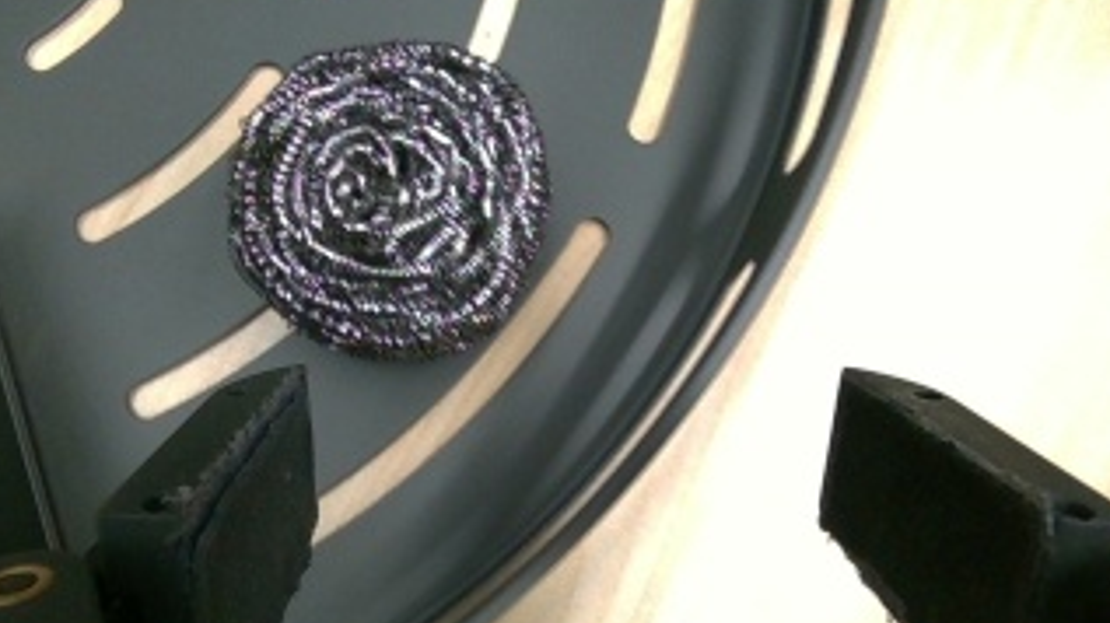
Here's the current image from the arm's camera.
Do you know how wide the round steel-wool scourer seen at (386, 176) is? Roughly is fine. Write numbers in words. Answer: Six centimetres.
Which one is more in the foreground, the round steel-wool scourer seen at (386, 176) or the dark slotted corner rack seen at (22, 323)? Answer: The round steel-wool scourer.
